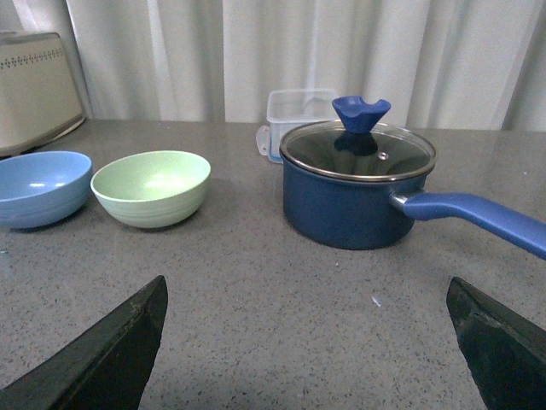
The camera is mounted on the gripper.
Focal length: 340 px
direction to move the long blue handle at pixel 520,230 to reach the green bowl at pixel 148,190, left or right: left
the green bowl at pixel 148,190 is the destination; in depth from the camera, the long blue handle goes farther
